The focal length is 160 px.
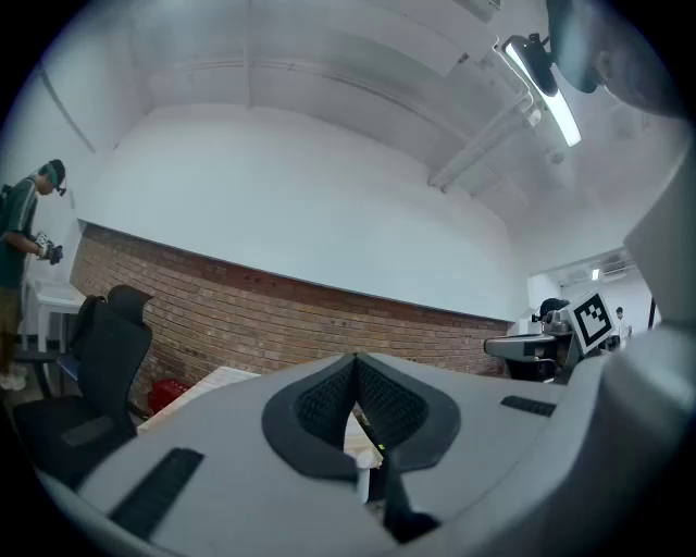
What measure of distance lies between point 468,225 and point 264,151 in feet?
7.54

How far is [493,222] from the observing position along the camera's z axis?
205.0 centimetres

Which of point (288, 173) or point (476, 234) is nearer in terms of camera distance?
point (288, 173)

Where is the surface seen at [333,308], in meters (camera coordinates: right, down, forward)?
(-0.120, 0.235, 1.161)

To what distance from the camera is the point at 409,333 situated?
51.69 inches

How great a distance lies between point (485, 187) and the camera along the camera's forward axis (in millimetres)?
1821

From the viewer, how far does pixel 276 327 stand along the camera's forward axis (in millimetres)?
1013

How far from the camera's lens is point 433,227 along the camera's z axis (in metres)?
1.49

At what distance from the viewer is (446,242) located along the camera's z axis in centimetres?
151.1

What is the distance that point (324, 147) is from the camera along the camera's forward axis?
1293mm

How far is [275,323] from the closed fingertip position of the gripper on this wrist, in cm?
107.0

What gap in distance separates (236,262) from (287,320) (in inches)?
19.45

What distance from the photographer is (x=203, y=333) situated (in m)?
0.84

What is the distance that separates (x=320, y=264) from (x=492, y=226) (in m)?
2.63

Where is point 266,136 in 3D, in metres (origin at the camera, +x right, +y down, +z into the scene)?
(-0.753, -1.264, 1.132)

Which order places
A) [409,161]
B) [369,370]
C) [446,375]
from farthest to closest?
[409,161], [369,370], [446,375]

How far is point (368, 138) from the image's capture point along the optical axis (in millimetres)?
1516

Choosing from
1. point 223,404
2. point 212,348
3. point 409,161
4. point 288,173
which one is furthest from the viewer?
point 409,161

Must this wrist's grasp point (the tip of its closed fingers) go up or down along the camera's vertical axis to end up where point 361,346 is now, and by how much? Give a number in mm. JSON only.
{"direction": "down", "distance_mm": 473}

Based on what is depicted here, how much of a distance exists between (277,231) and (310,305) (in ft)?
1.79

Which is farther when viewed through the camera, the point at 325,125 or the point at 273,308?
the point at 325,125

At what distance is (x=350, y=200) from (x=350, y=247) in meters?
0.41

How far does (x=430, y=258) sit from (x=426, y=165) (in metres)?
1.31

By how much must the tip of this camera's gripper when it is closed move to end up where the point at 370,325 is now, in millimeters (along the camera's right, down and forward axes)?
(146, 330, 1110)

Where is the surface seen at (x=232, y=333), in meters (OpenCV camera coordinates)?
(-0.770, 0.378, 0.910)

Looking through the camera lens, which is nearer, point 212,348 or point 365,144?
point 212,348

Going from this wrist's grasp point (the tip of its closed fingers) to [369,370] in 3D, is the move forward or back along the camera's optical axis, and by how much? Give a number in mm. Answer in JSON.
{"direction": "back", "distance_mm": 19}
